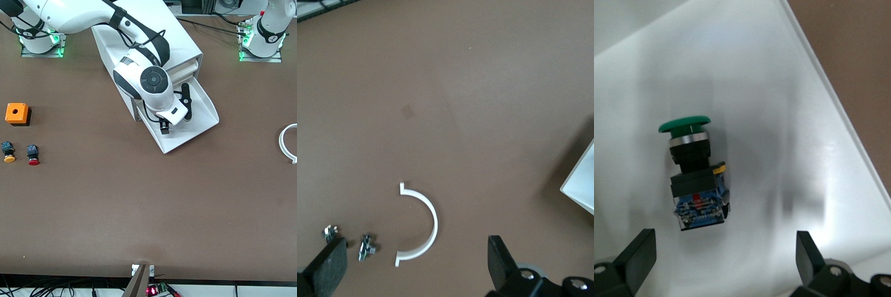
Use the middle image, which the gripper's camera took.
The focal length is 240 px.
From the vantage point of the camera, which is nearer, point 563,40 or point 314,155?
point 314,155

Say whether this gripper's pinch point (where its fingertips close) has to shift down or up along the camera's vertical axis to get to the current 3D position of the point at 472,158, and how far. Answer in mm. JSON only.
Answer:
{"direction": "up", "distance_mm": 39}

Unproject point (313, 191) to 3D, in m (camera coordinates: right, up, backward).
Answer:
(-0.310, -0.099, -0.544)

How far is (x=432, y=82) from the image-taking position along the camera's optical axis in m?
0.572

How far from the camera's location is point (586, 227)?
618mm

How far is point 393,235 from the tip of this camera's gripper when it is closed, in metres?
0.440

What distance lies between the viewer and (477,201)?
1.926 feet

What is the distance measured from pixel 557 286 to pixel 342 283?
596 millimetres

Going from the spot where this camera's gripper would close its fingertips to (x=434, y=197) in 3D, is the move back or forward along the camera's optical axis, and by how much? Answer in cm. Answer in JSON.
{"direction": "forward", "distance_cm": 41.3}

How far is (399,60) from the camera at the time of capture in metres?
0.563

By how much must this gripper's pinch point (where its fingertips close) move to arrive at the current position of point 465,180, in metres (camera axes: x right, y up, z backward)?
(0.066, -0.013, -0.421)

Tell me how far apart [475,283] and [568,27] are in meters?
0.673

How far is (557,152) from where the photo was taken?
608mm

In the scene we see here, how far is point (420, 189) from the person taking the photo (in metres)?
0.572

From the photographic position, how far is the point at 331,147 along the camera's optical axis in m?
0.548

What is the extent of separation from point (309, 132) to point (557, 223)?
0.642 m

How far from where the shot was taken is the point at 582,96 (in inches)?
24.16

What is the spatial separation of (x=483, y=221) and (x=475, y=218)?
2.3 centimetres

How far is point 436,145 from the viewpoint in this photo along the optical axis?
1.887 feet

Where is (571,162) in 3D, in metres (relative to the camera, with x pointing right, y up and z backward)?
(0.315, -0.035, -0.613)

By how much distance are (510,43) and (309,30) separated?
1.565ft

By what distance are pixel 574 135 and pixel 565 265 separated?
0.327 metres

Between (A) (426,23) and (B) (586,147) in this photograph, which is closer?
(A) (426,23)

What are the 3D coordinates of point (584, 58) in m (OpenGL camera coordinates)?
(0.346, 0.224, -0.613)
